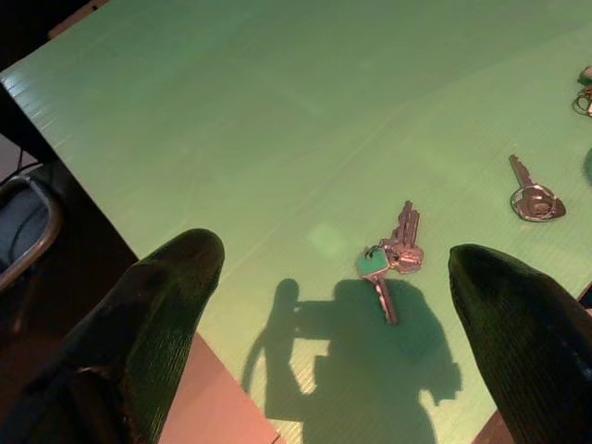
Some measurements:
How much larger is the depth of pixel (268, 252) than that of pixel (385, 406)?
5.7 centimeters.
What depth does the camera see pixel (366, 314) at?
21.3 centimeters.
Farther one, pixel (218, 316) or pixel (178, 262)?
Pixel (218, 316).
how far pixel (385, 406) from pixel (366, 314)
4.8 centimeters.
